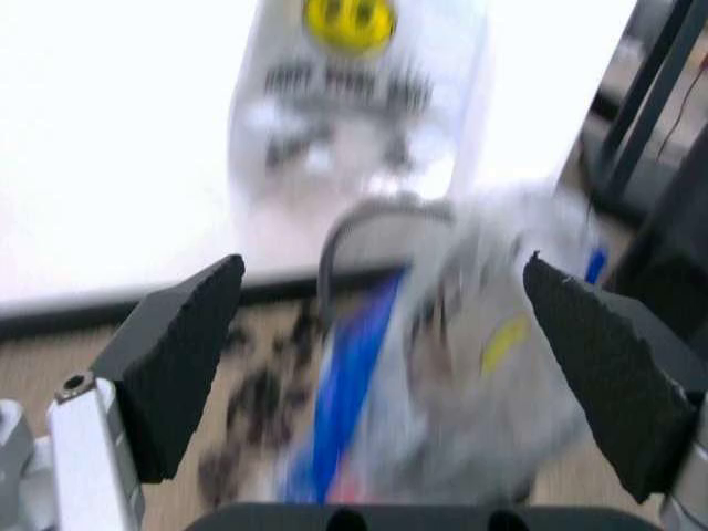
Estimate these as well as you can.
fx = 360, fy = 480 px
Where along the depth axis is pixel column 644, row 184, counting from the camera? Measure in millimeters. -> It's about 1084 mm away.
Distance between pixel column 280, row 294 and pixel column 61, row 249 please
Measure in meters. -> It comes to 0.300 m.
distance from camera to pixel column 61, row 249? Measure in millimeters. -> About 456 mm.
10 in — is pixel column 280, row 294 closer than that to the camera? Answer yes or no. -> No.
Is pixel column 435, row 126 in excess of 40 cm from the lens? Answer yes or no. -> Yes.
